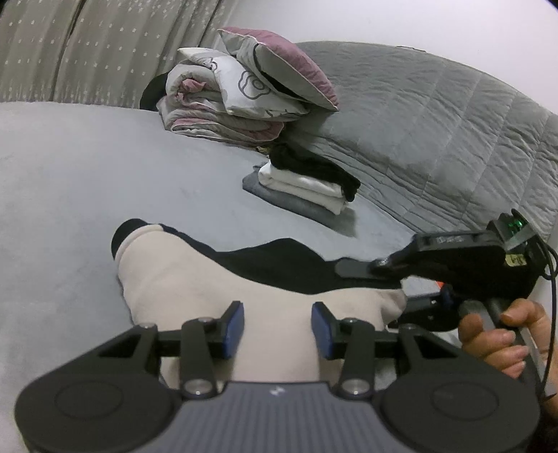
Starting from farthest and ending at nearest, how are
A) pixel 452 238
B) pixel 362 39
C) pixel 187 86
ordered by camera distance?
pixel 362 39, pixel 187 86, pixel 452 238

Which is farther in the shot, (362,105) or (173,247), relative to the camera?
(362,105)

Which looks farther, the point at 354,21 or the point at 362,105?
the point at 354,21

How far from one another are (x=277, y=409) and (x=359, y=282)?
14.8 centimetres

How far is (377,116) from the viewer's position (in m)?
0.818

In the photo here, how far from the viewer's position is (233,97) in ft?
2.744

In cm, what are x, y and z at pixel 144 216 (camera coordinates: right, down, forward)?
(-16.0, -1.4, 29.3)

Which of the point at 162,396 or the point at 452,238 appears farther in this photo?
the point at 452,238

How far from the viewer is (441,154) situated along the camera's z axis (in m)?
0.651

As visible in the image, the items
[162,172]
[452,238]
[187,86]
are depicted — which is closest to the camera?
[452,238]

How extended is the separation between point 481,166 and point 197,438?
802 millimetres

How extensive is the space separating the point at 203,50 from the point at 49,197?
1077mm

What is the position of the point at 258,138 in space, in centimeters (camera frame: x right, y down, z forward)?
(-8.1, -34.6, 101.5)

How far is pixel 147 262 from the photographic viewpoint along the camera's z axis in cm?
15.9

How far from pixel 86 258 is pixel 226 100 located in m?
0.785

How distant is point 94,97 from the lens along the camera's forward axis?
5.209 ft

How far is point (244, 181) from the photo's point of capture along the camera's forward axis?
52.8 centimetres

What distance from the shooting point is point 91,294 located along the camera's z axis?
16.0 cm

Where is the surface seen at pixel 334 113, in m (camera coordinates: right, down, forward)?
(0.208, -0.426, 0.935)

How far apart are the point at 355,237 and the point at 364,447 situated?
498 mm

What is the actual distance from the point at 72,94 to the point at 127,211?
210.9cm

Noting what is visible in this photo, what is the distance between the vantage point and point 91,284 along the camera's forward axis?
16.9 cm

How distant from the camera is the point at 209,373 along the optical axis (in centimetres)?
6.4
